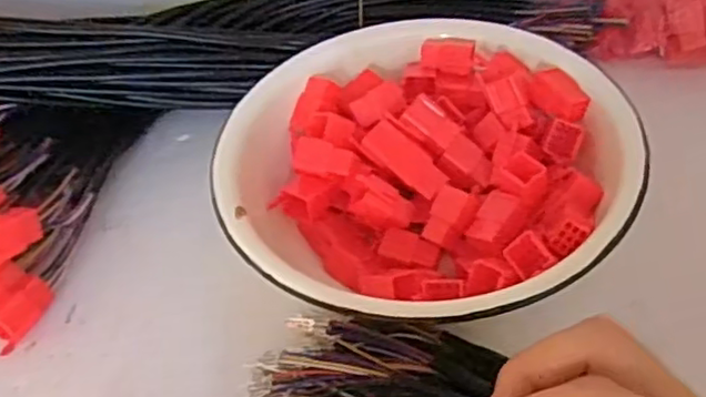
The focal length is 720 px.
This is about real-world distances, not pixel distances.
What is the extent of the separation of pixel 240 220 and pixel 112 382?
10.9 centimetres

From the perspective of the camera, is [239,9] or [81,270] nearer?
[81,270]

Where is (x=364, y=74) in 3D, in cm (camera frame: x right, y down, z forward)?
(0.8, -7.4, 43.5)

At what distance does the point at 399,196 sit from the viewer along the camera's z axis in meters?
0.376

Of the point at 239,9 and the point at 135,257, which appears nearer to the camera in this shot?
the point at 135,257

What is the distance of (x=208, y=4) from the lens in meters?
0.536

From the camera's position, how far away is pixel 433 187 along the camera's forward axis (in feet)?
1.247

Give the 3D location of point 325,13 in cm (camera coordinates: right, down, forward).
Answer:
(-1.8, -13.2, 52.2)

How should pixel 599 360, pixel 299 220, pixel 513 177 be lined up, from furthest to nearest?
pixel 299 220, pixel 513 177, pixel 599 360

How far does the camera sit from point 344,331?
33.6 cm

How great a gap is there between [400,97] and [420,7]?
12.5 centimetres

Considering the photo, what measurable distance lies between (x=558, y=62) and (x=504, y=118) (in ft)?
0.167

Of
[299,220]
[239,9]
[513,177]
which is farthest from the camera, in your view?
[239,9]

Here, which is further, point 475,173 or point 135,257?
point 135,257

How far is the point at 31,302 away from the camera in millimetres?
395

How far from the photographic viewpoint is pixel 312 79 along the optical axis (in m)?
0.429

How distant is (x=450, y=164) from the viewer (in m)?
0.386

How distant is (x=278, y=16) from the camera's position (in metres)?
0.527

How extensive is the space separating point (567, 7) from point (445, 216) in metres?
0.206

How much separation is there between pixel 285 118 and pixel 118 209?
12.1 centimetres

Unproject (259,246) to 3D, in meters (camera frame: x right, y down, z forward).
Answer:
(-0.042, 0.022, 0.334)

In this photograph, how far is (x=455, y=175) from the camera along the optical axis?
1.263ft

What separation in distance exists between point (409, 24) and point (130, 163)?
0.198m
